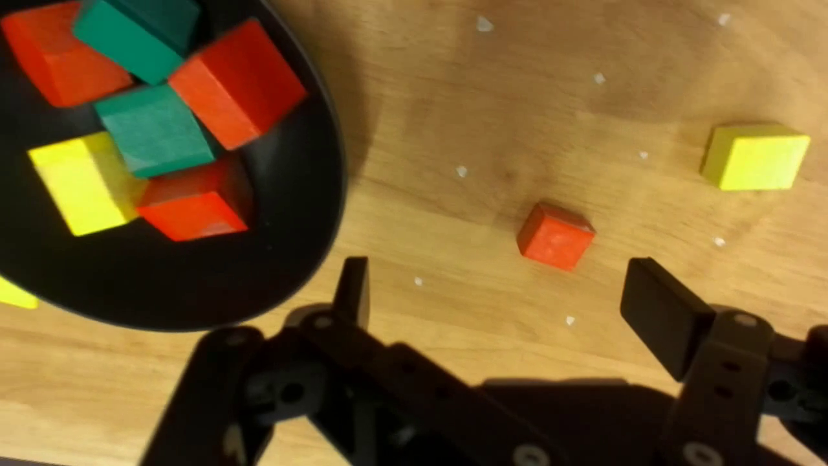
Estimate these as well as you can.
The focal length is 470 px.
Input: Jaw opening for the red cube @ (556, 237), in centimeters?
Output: Close to 3.7 centimeters.
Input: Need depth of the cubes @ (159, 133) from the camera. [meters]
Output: It's about 0.208 meters away.
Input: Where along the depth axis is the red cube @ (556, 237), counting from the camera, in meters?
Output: 0.258 meters or so.
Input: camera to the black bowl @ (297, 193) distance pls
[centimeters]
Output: It's about 23.6 centimeters away.
